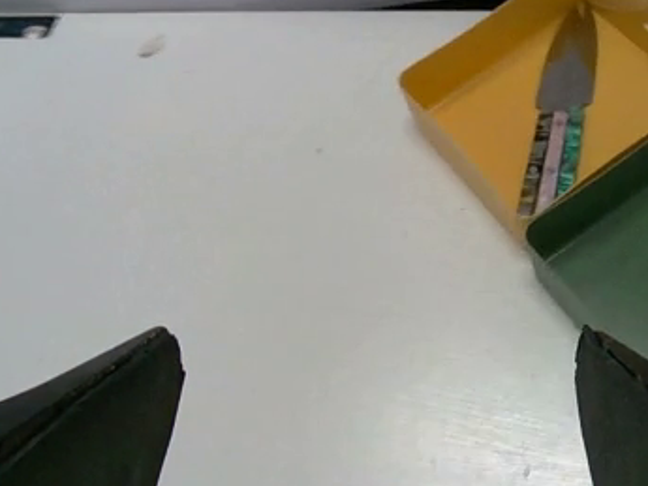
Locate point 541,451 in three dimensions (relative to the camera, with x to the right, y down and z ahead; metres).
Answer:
(0.147, 0.141, 0.481)

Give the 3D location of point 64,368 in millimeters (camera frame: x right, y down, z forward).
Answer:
(-221, 109, 657)

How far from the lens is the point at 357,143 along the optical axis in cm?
66.1

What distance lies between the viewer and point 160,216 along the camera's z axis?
702 millimetres

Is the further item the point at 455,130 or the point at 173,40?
the point at 173,40

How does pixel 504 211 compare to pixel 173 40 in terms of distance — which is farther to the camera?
pixel 173 40

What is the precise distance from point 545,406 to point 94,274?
421 millimetres

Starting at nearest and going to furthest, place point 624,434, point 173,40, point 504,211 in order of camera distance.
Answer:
point 624,434, point 504,211, point 173,40

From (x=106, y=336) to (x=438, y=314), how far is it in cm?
29.4

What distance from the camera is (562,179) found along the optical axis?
1.860 ft

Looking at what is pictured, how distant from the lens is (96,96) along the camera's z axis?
2.671 feet

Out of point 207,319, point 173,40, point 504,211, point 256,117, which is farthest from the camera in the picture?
point 173,40

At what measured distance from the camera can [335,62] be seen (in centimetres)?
71.9

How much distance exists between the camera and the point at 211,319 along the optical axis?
627mm

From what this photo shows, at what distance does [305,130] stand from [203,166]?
0.10m

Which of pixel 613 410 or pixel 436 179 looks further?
pixel 436 179

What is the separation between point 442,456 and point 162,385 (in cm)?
40.0

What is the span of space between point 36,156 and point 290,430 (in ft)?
1.42

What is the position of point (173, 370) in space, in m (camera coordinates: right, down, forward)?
(-0.029, 0.025, 0.148)

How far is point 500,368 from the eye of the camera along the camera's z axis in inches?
20.43

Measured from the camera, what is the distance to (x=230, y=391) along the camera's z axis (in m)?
0.59

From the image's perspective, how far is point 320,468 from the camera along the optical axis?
1.748 feet

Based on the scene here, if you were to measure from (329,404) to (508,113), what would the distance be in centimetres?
28.5
